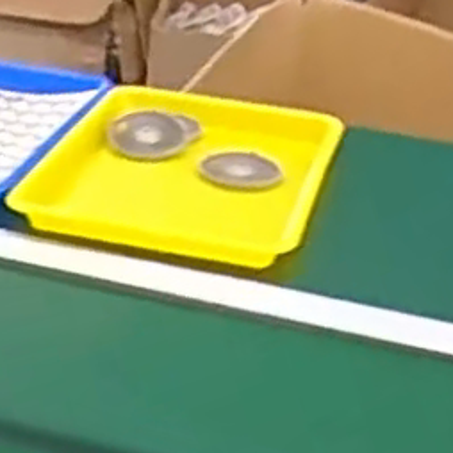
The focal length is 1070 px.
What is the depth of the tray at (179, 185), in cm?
104.2
